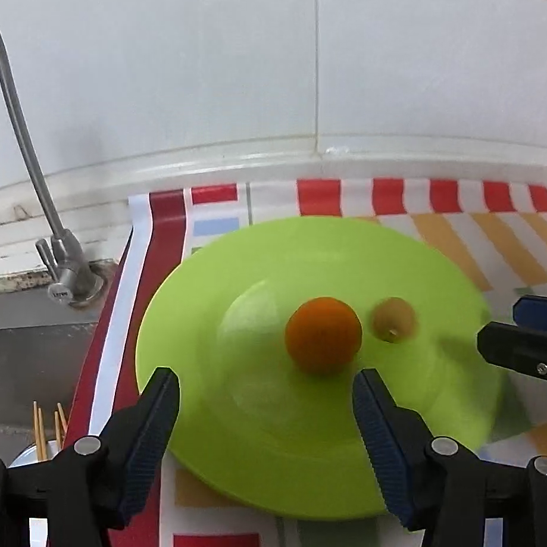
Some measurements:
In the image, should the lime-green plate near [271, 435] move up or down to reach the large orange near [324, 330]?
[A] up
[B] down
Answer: A
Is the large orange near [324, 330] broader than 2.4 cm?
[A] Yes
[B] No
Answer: A
